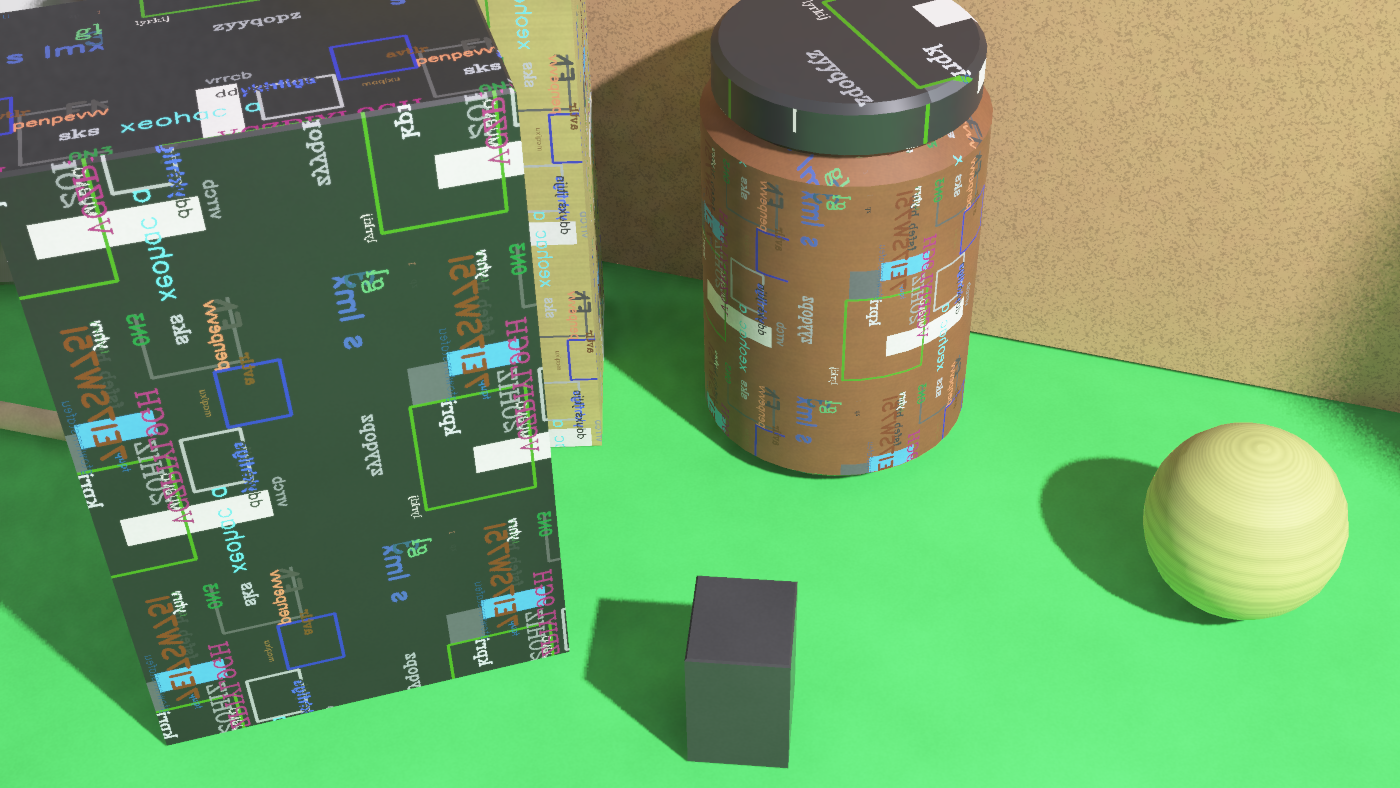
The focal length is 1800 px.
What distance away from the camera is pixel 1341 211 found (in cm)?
48.0

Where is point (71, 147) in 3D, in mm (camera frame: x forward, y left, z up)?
(332, 116, 46)

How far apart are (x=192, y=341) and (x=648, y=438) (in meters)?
0.177

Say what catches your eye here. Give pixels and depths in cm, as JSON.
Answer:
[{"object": "ball", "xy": [1245, 521], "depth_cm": 42.5}, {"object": "block", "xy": [741, 671], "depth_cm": 40.2}]

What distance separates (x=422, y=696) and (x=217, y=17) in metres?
0.171

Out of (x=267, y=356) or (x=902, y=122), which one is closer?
(x=267, y=356)

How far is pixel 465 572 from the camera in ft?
1.388

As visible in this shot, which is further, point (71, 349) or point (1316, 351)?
point (1316, 351)

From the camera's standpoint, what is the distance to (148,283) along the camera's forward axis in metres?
0.349

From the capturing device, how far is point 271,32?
364 mm

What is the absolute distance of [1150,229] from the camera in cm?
50.2

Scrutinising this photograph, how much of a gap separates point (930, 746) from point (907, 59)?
16.5 centimetres

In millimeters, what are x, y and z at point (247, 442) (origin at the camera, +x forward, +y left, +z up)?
(380, 96, -10)

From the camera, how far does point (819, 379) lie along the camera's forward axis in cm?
47.0

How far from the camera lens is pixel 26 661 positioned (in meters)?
0.453

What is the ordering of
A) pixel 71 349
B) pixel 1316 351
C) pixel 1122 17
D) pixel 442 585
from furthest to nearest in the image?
pixel 1316 351
pixel 1122 17
pixel 442 585
pixel 71 349

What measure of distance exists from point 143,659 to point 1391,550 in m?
0.317

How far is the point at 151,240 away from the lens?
1.126 ft
